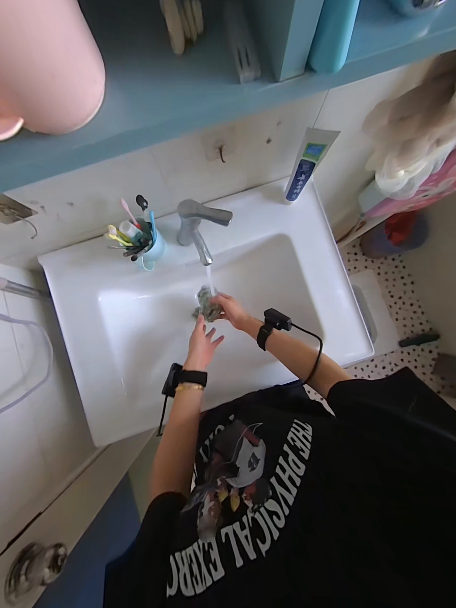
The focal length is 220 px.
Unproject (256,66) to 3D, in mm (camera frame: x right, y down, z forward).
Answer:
(19, -155, 145)

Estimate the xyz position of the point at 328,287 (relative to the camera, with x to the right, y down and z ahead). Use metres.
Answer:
(0.251, -0.042, 0.557)

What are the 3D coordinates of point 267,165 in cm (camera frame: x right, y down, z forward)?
(8.6, -29.8, 48.2)

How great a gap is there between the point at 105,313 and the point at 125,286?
0.087 metres

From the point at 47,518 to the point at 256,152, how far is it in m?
1.028

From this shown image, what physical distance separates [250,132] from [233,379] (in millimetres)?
592

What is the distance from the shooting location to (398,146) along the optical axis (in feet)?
0.976

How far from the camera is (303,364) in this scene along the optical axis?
17.70 inches

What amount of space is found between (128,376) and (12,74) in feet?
1.849

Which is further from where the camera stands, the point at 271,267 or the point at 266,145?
the point at 271,267

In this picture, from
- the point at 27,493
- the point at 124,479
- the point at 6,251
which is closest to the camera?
the point at 27,493

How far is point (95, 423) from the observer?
0.520 metres

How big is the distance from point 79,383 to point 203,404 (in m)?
0.312

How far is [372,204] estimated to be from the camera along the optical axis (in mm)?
744

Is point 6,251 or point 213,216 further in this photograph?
point 6,251

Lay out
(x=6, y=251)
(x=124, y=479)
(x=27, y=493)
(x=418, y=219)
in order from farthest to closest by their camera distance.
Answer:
(x=418, y=219)
(x=124, y=479)
(x=6, y=251)
(x=27, y=493)

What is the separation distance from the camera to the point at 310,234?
0.558 metres

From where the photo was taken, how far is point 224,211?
404mm

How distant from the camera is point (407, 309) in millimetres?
1368

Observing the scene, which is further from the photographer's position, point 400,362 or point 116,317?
point 400,362

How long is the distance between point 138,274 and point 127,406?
340 mm

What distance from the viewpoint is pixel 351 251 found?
4.562 ft

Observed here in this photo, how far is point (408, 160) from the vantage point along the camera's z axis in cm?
30.1
